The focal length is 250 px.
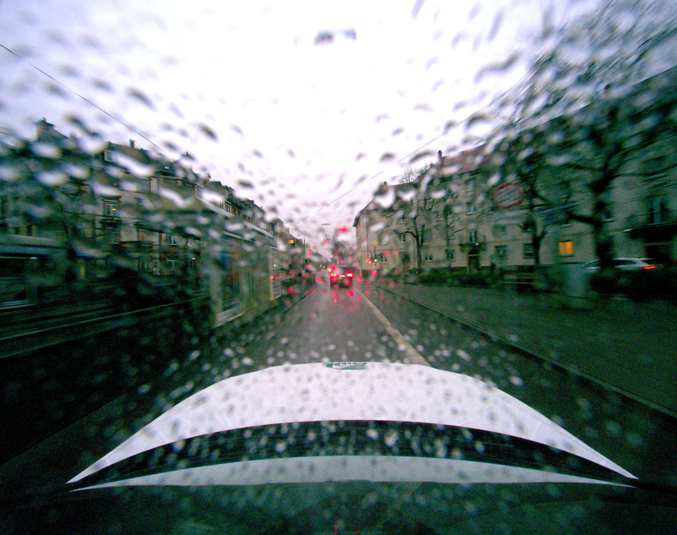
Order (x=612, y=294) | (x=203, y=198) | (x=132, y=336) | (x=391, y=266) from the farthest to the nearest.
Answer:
(x=391, y=266) > (x=612, y=294) > (x=203, y=198) > (x=132, y=336)

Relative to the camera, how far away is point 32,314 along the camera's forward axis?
923 cm

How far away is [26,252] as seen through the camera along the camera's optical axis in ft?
28.5

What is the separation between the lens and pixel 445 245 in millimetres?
35217

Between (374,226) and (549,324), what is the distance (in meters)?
35.7

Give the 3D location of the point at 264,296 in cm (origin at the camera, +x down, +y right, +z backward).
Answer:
(96, -251, -813)

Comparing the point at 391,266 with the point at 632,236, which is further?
the point at 391,266

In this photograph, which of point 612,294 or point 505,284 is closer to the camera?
point 612,294

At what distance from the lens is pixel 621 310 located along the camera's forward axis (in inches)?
256

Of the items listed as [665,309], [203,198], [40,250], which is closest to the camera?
[203,198]

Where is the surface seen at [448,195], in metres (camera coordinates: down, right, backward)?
(-1.66, 2.48, -6.00)

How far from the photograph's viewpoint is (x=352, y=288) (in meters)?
19.6

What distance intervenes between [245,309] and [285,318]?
1656 mm

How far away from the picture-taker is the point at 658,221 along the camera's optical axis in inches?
824

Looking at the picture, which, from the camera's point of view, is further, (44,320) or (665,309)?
(44,320)

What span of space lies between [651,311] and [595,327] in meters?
2.52

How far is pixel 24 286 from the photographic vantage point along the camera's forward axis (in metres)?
9.64

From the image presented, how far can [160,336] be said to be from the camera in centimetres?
335

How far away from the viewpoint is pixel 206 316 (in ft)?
14.6

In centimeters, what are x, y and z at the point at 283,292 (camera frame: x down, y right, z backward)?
(111, -255, -1084)

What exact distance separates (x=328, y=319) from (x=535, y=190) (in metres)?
5.84

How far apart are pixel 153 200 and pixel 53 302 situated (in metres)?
10.7

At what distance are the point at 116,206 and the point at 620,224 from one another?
56.3 m
